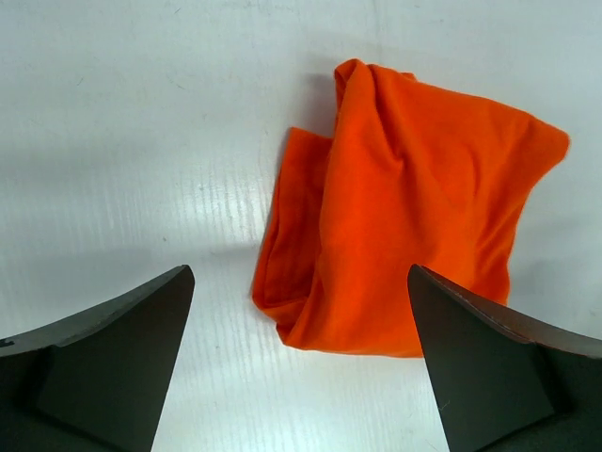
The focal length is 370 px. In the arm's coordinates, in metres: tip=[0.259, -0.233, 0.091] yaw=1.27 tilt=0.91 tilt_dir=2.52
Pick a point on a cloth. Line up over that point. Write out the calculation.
Cloth: at (427, 171)
Going straight down, the gripper lands at: (239, 252)
Error right in the image ≈ 0.096 m
Error up in the image ≈ 0.048 m
Image right, in the arm's axes = (cos(yaw), sin(yaw)) = (cos(1.27), sin(1.27)) = (0.296, 0.955)
Image up, in the arm's axes = (-sin(yaw), cos(yaw)) = (-0.955, 0.296)
Move = error right × image right + error up × image up = 0.096 × (0.296, 0.955) + 0.048 × (-0.955, 0.296) = (-0.017, 0.106) m
Target = tip + move = (0.259, -0.233) + (-0.017, 0.106) = (0.242, -0.127) m
Distance to move = √((-0.017)² + 0.106²) = 0.107 m
Lined up already (within 0.02 m)? 0.107 ≥ 0.02, so no
